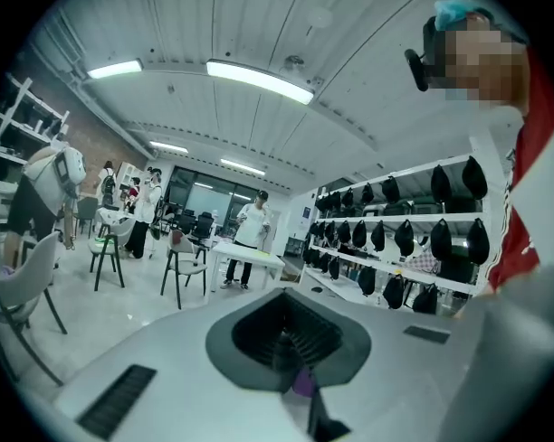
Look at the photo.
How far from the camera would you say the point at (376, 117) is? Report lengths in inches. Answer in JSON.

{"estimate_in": 53.2}

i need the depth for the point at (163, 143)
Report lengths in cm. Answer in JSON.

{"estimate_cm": 274.3}

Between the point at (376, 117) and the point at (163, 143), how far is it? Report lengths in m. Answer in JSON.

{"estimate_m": 4.630}

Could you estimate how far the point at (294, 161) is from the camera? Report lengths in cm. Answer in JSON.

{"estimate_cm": 324.7}

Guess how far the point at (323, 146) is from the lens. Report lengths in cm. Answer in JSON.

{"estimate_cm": 239.5}

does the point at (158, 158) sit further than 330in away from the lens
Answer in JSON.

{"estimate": false}

